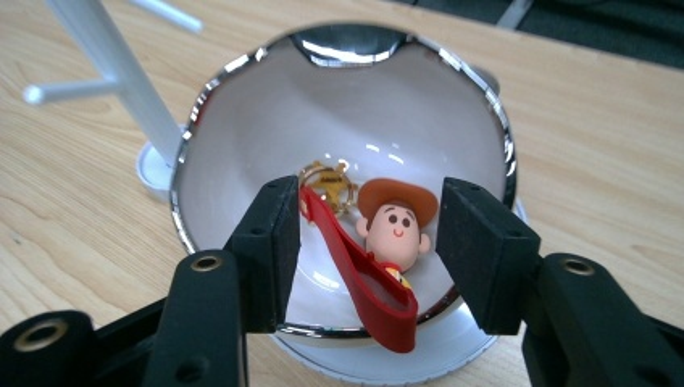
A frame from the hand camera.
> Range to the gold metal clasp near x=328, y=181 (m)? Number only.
0.190
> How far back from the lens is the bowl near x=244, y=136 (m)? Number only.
0.173
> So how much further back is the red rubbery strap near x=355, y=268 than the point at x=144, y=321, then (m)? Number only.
0.059
